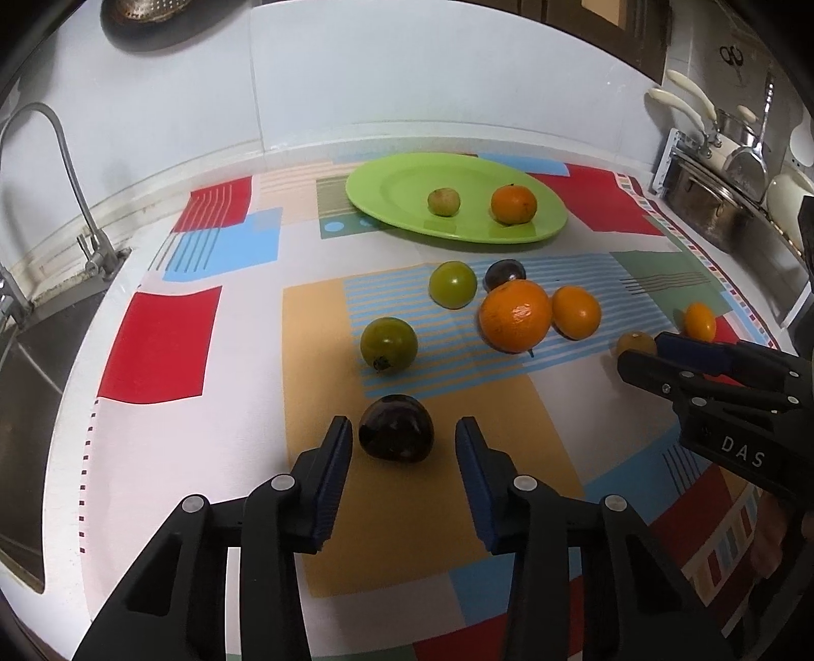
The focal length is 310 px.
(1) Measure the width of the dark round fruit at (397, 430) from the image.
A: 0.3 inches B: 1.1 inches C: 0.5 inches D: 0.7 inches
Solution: B: 1.1 inches
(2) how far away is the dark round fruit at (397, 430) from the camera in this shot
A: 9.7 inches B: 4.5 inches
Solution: B: 4.5 inches
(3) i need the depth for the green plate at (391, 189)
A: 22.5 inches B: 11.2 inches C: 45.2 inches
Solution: B: 11.2 inches
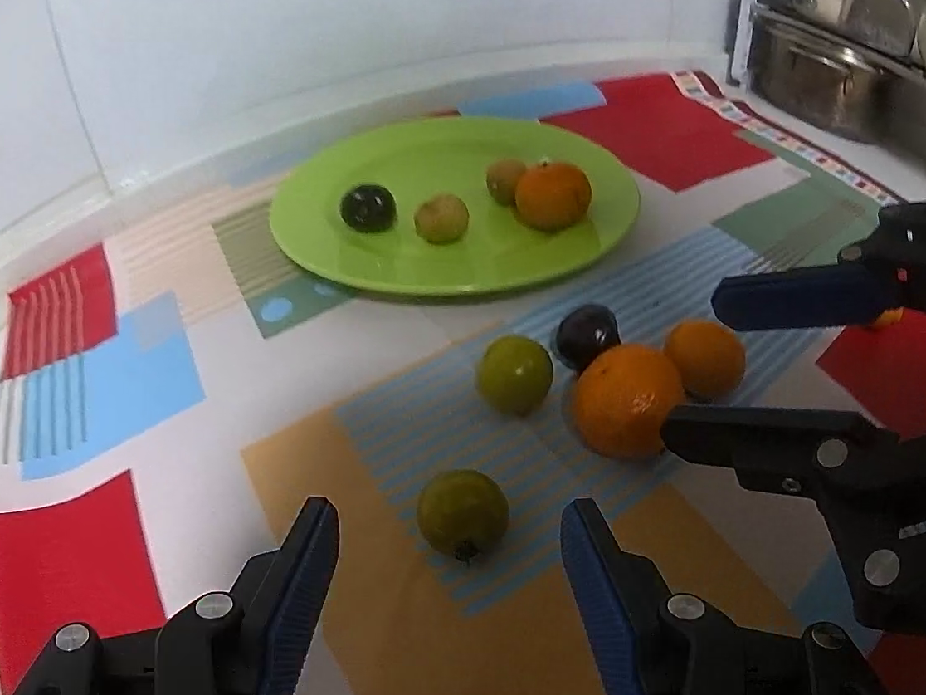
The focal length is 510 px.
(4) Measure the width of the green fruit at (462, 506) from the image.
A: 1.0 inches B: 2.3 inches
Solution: A: 1.0 inches
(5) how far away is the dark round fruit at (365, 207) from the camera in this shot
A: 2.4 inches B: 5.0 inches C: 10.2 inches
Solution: C: 10.2 inches
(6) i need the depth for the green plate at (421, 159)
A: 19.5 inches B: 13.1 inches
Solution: B: 13.1 inches
